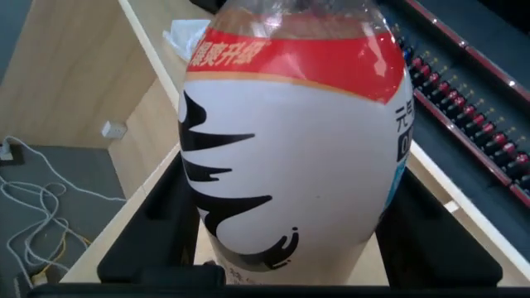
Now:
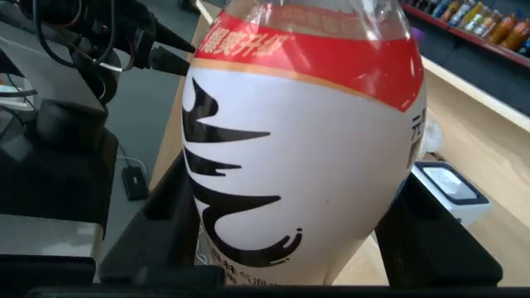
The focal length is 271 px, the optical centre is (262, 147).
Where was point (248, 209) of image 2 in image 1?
moved
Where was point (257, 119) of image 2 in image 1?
moved
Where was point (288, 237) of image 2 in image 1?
moved
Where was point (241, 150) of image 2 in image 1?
moved
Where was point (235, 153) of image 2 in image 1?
moved
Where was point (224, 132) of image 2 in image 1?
moved
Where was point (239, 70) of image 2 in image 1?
moved
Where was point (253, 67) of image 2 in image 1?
moved
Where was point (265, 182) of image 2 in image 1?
moved
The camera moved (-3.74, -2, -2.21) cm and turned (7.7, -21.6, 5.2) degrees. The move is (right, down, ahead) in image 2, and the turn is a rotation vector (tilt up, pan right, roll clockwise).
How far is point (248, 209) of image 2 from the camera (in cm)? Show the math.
Same point in image 1: it moved, so can't triangulate
Depth by eye ≈ 7.1 cm
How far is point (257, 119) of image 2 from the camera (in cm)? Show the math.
Same point in image 1: it moved, so can't triangulate
Depth by eye ≈ 6.3 cm
